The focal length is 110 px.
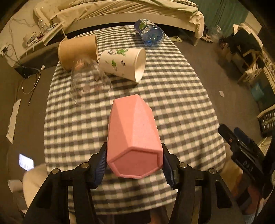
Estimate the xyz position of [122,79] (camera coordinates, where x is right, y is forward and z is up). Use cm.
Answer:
(-2.3, 21.5, 8.1)

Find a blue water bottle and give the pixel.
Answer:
[149,32]

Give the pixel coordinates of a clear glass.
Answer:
(89, 83)

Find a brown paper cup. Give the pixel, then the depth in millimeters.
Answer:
[77,51], 170 millimeters

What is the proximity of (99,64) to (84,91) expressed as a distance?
6.5 cm

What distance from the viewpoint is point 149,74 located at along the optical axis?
0.733 ft

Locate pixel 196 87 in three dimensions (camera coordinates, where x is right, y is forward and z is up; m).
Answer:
(0.154, 0.218, 0.075)

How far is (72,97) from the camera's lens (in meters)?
0.20

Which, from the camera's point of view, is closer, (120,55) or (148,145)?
(148,145)

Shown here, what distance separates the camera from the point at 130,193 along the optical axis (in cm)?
14.3

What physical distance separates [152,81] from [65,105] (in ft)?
0.64

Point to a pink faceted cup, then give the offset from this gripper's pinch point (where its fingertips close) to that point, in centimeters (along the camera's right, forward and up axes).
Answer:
(133, 136), offset (0.0, -4.2, 1.9)

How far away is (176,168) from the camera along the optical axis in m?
0.07

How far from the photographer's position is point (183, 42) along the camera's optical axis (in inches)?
44.87

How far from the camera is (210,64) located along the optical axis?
1013 mm

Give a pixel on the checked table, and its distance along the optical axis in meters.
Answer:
(180,96), 0.207 meters

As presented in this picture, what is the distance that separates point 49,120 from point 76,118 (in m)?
0.07

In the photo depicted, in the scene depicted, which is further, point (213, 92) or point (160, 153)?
point (213, 92)

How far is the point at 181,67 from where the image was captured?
9.37 inches

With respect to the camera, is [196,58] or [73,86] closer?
[73,86]

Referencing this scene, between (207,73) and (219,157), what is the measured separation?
1187 millimetres

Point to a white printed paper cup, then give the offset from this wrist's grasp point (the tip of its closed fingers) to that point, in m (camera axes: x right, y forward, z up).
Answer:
[123,63], offset (-0.016, 0.034, 0.127)

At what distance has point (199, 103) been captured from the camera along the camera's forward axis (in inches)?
8.03
